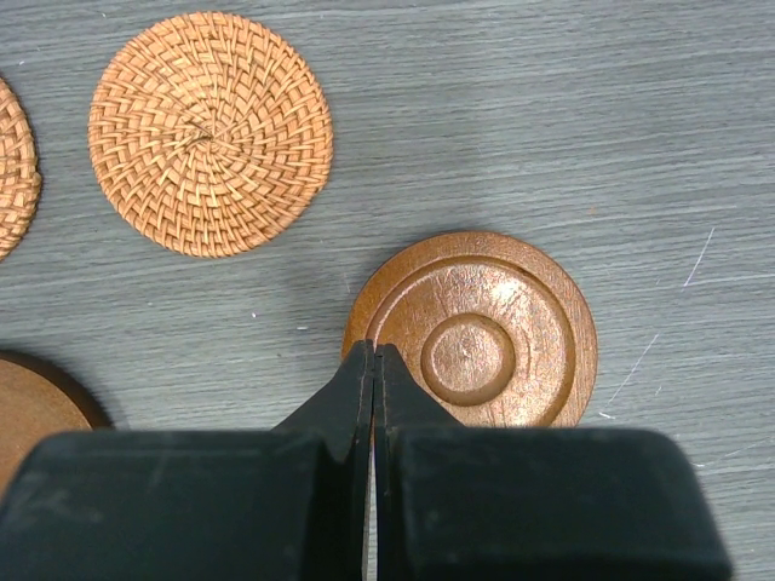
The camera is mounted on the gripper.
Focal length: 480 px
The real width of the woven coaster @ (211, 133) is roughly 10 centimetres.
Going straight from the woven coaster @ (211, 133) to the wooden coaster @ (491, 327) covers 14 centimetres.
